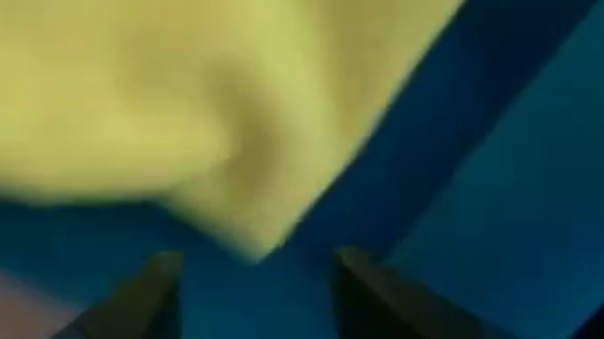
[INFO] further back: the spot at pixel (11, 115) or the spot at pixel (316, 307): spot at pixel (316, 307)
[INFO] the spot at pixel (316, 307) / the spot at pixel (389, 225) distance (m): 0.042
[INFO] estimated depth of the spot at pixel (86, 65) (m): 0.165
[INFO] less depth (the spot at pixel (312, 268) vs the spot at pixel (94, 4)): spot at pixel (94, 4)
